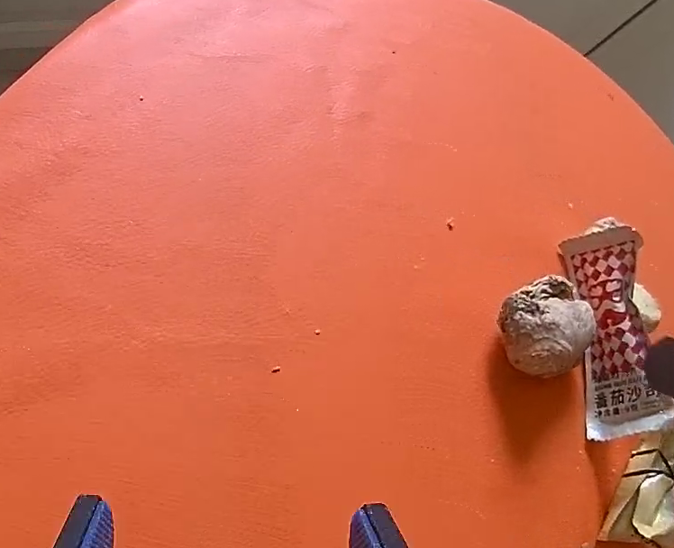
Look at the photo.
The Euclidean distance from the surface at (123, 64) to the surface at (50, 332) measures 9.9 cm.
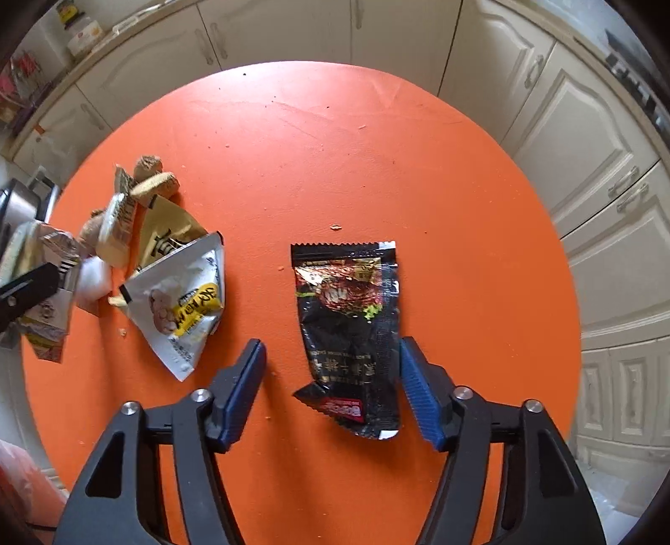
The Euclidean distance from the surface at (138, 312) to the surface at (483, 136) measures 24.8 cm.
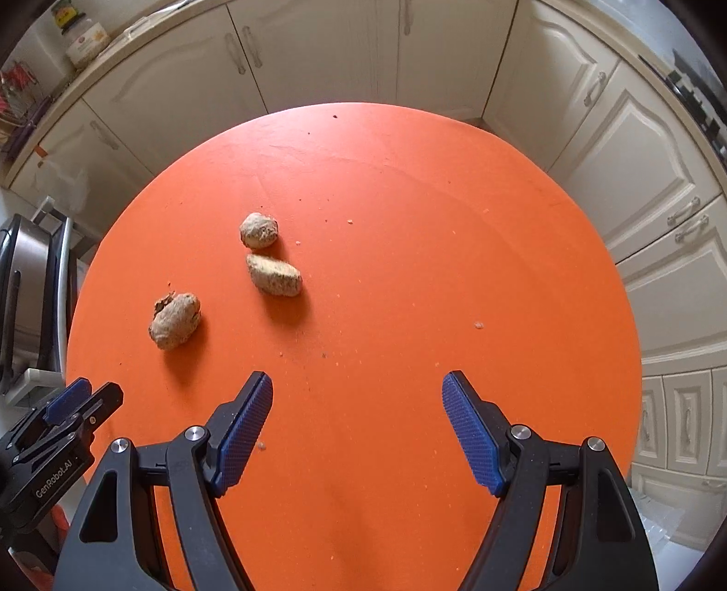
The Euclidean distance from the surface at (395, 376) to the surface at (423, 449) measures 4.6 cm.
